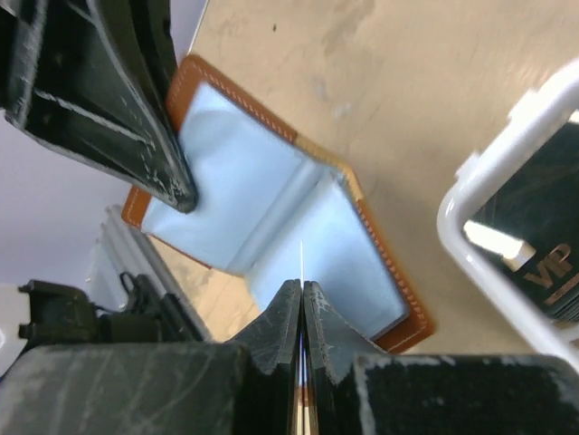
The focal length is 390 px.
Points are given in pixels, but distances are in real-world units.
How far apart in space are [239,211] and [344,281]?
61 millimetres

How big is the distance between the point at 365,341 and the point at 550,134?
141 mm

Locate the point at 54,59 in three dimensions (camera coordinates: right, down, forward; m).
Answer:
(-0.094, -0.063, 0.162)

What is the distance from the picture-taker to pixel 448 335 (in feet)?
0.721

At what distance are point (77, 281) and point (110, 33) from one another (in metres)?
0.637

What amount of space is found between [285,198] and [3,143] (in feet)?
1.758

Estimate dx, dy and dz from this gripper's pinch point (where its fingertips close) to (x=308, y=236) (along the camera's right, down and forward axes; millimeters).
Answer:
(3, -20, 27)

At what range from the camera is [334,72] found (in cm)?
32.6

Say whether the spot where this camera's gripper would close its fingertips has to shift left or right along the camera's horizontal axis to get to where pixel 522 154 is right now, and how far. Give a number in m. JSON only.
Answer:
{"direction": "right", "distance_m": 0.100}

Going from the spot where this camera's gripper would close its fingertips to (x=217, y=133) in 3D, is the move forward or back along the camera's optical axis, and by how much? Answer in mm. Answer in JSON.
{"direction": "forward", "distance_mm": 23}

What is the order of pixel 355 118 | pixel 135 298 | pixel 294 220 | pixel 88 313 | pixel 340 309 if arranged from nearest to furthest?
pixel 340 309 < pixel 294 220 < pixel 355 118 < pixel 88 313 < pixel 135 298

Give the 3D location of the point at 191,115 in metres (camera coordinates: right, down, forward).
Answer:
(-0.042, -0.044, 0.171)

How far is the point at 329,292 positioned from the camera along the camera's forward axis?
16.4 centimetres

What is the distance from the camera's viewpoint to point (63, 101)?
17.0cm

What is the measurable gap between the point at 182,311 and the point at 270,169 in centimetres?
32.2

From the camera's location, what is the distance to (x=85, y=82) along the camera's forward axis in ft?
0.563

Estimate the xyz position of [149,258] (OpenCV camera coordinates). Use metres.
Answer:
(-0.183, 0.054, 0.524)

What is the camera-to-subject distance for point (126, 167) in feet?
0.616

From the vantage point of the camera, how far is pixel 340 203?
161 millimetres

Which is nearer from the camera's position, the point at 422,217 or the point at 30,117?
the point at 30,117

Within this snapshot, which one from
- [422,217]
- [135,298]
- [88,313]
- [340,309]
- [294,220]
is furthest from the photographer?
[135,298]

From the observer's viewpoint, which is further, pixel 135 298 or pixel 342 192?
pixel 135 298

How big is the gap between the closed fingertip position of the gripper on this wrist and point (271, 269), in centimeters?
5.0

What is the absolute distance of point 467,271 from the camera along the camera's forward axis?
17.8cm

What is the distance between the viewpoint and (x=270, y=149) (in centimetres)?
16.5

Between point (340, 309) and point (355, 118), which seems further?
point (355, 118)
